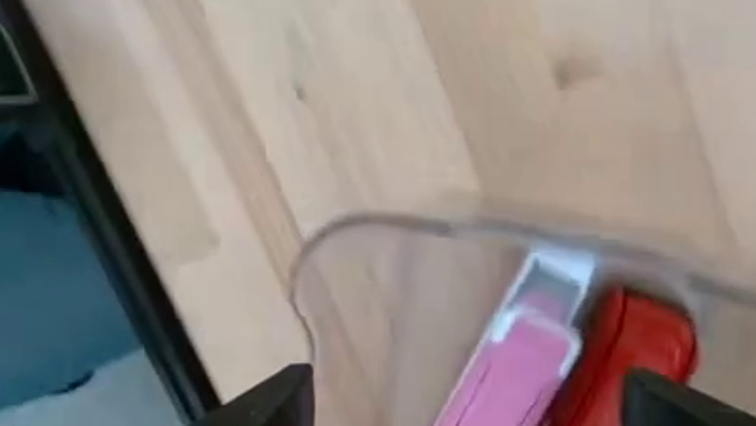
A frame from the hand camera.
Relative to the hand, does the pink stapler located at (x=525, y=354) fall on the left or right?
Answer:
Right
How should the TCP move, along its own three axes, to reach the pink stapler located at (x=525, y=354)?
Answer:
Right 3.3 cm / down 5.4 cm / forward 12.3 cm
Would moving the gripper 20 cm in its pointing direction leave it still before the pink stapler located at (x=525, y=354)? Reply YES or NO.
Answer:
NO
